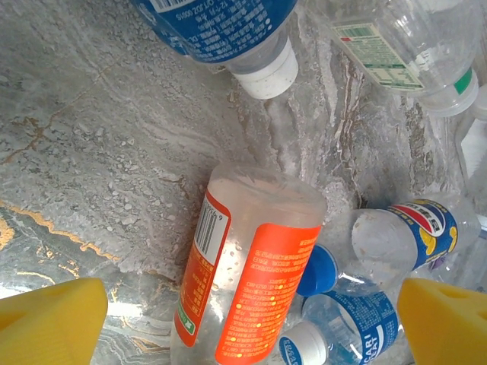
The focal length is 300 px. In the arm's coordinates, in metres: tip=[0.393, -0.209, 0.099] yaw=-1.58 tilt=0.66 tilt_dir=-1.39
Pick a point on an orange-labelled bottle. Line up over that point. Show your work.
Orange-labelled bottle: pixel (251, 281)
Spot straight below the gripper: (156, 210)
Error right in the picture ≈ 0.017 m
Error up in the picture ≈ -0.017 m
Picture right, in the arm's axes = (cos(yaw), sin(yaw)) = (cos(-1.58), sin(-1.58)) = (-0.009, -1.000)
Picture up, in the arm's axes = (-sin(yaw), cos(yaw)) = (1.000, -0.009)
Move = error right × picture right + error up × picture up = 0.017 × (-0.009, -1.000) + (-0.017) × (1.000, -0.009) = (-0.017, -0.017) m
New position = tip + move = (0.393, -0.209) + (-0.017, -0.017) = (0.376, -0.226) m
Length of the move = √((-0.017)² + (-0.017)²) = 0.024 m
Lined up to begin with (within 0.02 m)? 0.024 ≥ 0.02, so no
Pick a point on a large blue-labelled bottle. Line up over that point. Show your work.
Large blue-labelled bottle: pixel (228, 30)
Spot straight below the gripper: (156, 210)
Error right in the picture ≈ 0.012 m
Error up in the picture ≈ 0.079 m
Picture right, in the arm's axes = (cos(yaw), sin(yaw)) = (cos(-1.58), sin(-1.58)) = (-0.009, -1.000)
Picture up, in the arm's axes = (-sin(yaw), cos(yaw)) = (1.000, -0.009)
Move = error right × picture right + error up × picture up = 0.012 × (-0.009, -1.000) + 0.079 × (1.000, -0.009) = (0.079, -0.013) m
New position = tip + move = (0.393, -0.209) + (0.079, -0.013) = (0.472, -0.222) m
Length of the move = √(0.079² + (-0.013)²) = 0.080 m
Lined up to begin with (within 0.02 m)? 0.080 ≥ 0.02, so no
